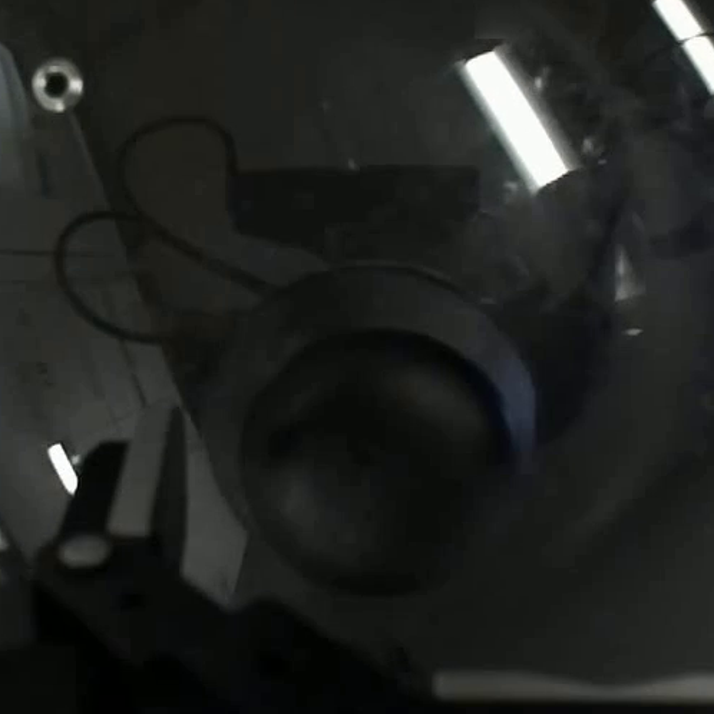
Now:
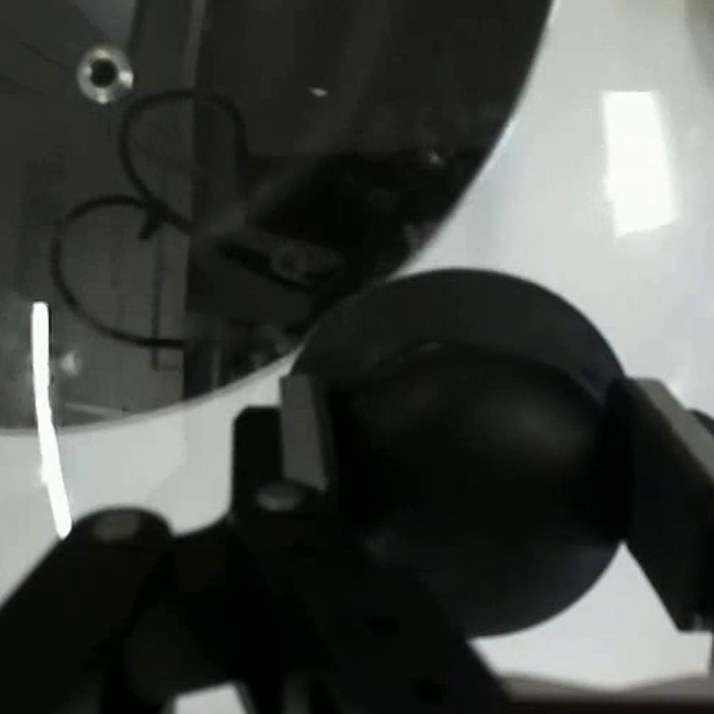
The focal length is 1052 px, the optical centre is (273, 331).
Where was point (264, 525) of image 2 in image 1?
on the gripper
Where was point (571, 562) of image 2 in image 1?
moved
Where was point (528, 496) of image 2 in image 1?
moved
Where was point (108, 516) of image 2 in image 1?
on the gripper
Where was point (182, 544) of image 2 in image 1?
on the gripper
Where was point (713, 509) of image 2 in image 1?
on the gripper
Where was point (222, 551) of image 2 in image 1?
on the gripper
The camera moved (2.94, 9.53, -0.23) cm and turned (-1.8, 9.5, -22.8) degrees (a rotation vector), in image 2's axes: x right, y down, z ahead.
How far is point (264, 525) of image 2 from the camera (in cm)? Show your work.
Same point in image 1: it moves with the camera, so can't triangulate
Depth: about 12.2 cm
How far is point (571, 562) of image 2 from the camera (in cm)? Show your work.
Same point in image 1: it moved, so can't triangulate
Depth: about 15.3 cm
